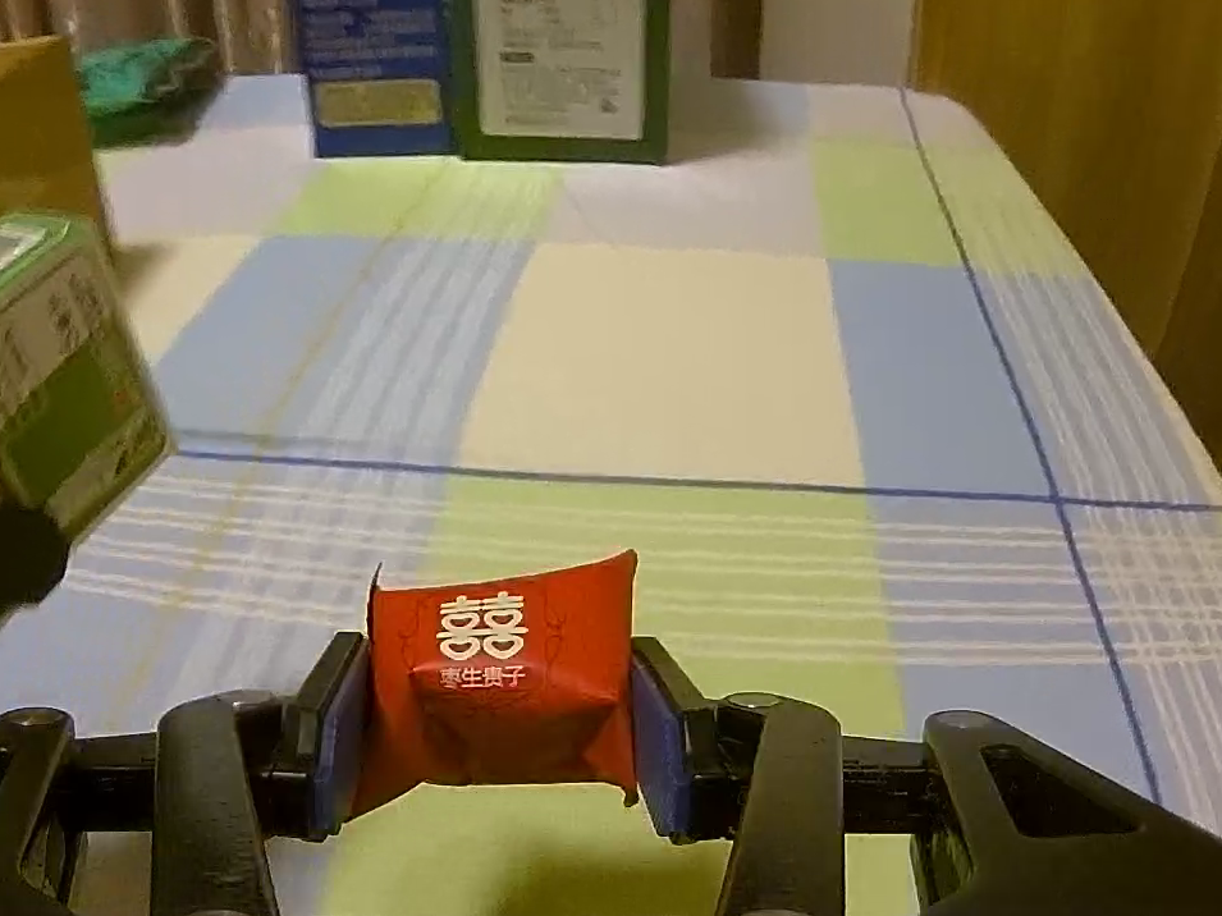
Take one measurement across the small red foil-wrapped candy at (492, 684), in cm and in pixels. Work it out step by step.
Physical size ≈ 3.1 cm
Edge pixels: (488, 581), (497, 784)
Size in the image = sqrt((497 - 488)^2 + (784 - 581)^2) = 203 px
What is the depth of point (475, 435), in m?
0.358
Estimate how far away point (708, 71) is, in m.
1.425
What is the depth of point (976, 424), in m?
0.346
